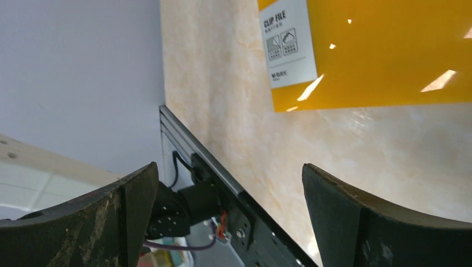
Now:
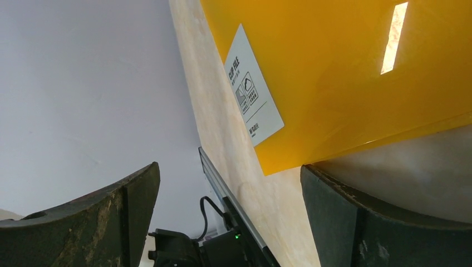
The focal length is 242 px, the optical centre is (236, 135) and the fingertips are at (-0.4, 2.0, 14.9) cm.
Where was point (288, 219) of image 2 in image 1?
[283, 161]
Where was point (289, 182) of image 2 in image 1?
[295, 130]
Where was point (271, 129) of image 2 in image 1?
[300, 79]
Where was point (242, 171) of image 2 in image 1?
[231, 126]
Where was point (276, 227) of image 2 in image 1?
[265, 170]
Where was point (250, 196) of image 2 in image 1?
[235, 147]
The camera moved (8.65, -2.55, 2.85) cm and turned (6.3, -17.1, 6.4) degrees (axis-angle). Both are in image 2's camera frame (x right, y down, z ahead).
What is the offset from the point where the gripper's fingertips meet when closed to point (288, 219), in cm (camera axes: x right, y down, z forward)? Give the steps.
In image 1: (283, 161)
Lens distortion: small
With the camera's turn undone = (283, 161) rotated by (-6.3, 17.1, -6.4) degrees = (372, 183)
Disparity in x = 372 - 288 = 84 px
Pixels from centre = 372 - 236 = 136 px
Depth = (focal length · move right - pixels from centre · move ahead) / disparity = (242 · 8.65 - 136 · 2.85) / 84 = (2093.3 - 387.6) / 84 = 1705.7 / 84 = 20.3 cm
Right of the camera = (x - centre x) · depth / focal length = (288 - 236) · 20.3 / 242 = 4.4 cm
Down from the camera = (y - centre y) · depth / focal length = (219 - 135) · 20.3 / 242 = 7.0 cm
From the fingertips = (right, down, depth) - fingertips = (4.4, 7.0, 20.3) - (-0.4, 2.0, 14.9) = (4.8, 5.0, 5.4) cm
Between the fingers? no
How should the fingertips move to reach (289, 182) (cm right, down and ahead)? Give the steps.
In image 1: (295, 130)
Lens distortion: small
With the camera's turn undone = (295, 130) rotated by (-6.3, 17.1, -6.4) degrees = (381, 146)
Disparity in x = 381 - 289 = 92 px
Pixels from centre = 381 - 236 = 145 px
Depth = (focal length · move right - pixels from centre · move ahead) / disparity = (242 · 8.65 - 145 · 2.85) / 92 = (2093.3 - 413.25) / 92 = 1680.05 / 92 = 18.3 cm
Right of the camera = (x - centre x) · depth / focal length = (289 - 236) · 18.3 / 242 = 4.0 cm
Down from the camera = (y - centre y) · depth / focal length = (182 - 135) · 18.3 / 242 = 3.6 cm
From the fingertips = (right, down, depth) - fingertips = (4.0, 3.6, 18.3) - (-0.4, 2.0, 14.9) = (4.4, 1.6, 3.4) cm
Between the fingers? no
